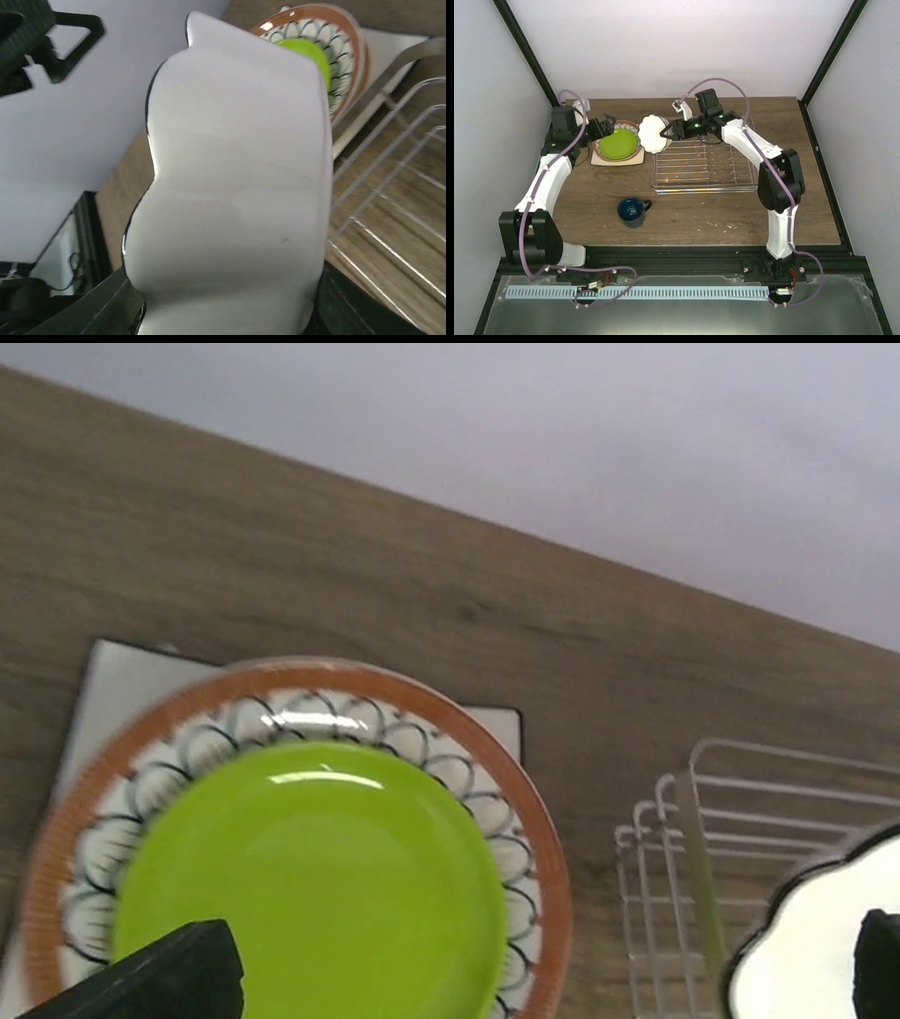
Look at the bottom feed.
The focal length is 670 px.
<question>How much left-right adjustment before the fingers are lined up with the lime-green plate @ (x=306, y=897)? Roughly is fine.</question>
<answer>It comes to 10 cm left.</answer>
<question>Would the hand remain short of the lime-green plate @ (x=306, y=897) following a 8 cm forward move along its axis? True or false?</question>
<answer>True</answer>
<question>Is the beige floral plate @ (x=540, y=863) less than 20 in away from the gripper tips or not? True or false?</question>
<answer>True</answer>
